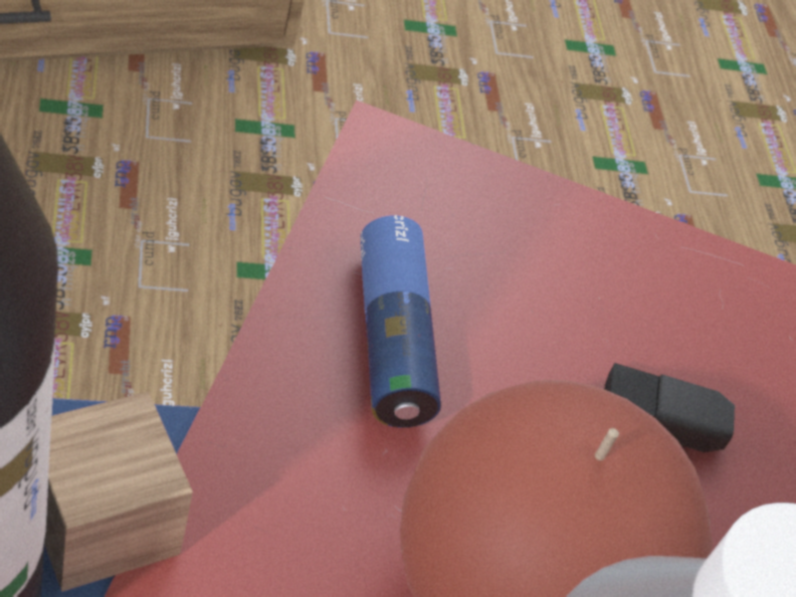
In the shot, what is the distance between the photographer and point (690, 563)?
0.258m

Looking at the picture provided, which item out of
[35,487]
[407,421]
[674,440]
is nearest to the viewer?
[35,487]

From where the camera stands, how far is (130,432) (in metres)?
0.365

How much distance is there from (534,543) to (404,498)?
5.0 centimetres

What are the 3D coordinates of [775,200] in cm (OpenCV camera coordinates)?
(41.7, -10.8, 153.7)

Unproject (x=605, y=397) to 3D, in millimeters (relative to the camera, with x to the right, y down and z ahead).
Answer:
(54, 26, 360)

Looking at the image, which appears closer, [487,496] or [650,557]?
[650,557]

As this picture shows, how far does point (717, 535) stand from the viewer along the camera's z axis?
426 mm

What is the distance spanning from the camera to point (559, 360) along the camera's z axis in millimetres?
457

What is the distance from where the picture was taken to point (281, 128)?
1438 millimetres

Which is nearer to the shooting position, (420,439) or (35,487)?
(35,487)

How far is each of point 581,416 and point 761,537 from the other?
0.119 m

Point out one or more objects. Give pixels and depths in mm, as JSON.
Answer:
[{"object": "plug", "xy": [678, 406], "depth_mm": 439}, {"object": "battery", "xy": [399, 323], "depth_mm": 425}]

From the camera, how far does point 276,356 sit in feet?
1.420

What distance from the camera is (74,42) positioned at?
1.407m

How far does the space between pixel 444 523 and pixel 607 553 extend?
4.0cm

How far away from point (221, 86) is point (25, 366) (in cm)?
122.9

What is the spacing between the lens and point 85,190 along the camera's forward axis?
132.5 cm
